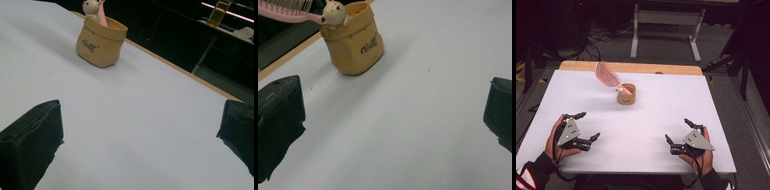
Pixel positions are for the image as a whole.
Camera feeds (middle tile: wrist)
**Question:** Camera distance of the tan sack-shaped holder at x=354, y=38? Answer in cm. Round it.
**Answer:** 26cm

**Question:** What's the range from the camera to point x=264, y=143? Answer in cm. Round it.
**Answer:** 7cm

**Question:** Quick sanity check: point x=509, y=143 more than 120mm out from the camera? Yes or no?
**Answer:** No

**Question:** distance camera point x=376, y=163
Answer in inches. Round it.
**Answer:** 7in

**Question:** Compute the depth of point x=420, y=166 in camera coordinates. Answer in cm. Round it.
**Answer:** 16cm

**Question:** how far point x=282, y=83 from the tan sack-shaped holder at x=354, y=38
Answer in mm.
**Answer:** 186mm

